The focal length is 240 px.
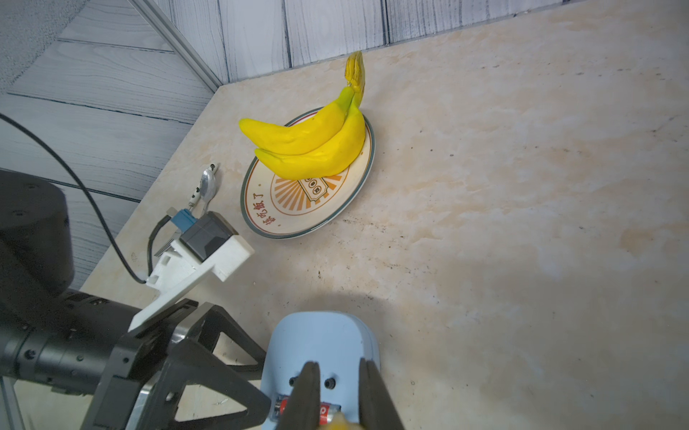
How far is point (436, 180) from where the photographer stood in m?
0.250

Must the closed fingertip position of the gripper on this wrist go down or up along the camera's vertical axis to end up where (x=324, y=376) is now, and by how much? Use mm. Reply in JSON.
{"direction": "down", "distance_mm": 50}

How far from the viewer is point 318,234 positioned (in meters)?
0.281

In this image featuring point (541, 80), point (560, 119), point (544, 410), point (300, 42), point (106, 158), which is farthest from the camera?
point (106, 158)

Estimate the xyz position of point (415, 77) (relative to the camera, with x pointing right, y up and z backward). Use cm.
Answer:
(10.4, 19.3, -33.2)

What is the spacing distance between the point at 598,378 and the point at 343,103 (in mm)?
291

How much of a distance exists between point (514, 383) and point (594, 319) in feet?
0.213

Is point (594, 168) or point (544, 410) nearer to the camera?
point (544, 410)

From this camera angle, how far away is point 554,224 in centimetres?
19.1

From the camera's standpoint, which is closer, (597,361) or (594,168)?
(597,361)

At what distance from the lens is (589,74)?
23.4 centimetres

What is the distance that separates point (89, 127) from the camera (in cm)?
49.1

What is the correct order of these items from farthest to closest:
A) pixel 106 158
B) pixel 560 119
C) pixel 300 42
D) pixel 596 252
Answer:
pixel 106 158
pixel 300 42
pixel 560 119
pixel 596 252

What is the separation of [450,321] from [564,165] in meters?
0.160

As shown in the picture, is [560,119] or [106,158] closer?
[560,119]

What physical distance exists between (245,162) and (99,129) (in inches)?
14.31

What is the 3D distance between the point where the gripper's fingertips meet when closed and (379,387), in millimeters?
25

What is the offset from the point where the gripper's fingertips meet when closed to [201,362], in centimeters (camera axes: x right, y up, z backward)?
(-9.1, -3.1, -6.1)

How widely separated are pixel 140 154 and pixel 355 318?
650 millimetres

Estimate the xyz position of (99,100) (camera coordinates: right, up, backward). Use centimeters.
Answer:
(-49.7, 24.8, -49.7)

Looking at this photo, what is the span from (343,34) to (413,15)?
124 mm

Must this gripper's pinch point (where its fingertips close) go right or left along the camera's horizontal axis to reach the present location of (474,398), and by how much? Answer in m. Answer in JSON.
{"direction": "right", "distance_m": 0.092}

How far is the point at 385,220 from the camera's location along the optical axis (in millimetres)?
254

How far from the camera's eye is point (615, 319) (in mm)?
154

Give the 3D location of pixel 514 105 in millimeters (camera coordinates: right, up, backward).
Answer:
(183, 119, -251)

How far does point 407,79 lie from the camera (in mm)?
338

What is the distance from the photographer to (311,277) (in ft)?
0.856
